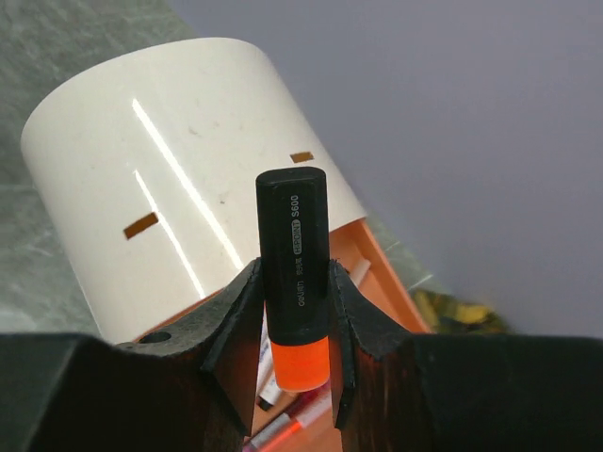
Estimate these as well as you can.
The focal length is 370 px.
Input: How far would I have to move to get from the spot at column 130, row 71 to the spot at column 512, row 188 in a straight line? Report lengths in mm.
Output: It's about 355 millimetres.
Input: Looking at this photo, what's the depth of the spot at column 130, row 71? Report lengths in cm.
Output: It's 23.4 centimetres away.
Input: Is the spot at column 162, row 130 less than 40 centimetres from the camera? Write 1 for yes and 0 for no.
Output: 1
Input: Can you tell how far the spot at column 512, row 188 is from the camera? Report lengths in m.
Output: 0.374 metres from the camera.
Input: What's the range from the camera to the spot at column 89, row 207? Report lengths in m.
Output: 0.226 metres, roughly.
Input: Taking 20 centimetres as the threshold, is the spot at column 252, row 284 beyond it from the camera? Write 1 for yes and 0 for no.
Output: 0
